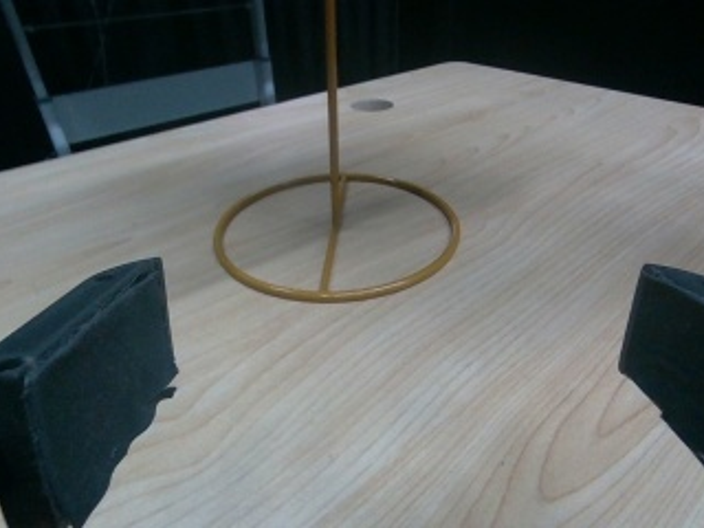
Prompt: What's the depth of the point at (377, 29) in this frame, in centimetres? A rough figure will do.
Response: 256 centimetres

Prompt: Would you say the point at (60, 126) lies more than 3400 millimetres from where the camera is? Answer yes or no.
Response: no

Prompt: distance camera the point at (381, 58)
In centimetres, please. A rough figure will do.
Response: 265 centimetres

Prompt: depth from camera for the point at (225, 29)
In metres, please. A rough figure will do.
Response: 1.93 metres

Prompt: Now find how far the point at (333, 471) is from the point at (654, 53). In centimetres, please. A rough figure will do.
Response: 135 centimetres

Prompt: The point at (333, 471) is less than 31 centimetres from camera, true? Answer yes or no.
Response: yes

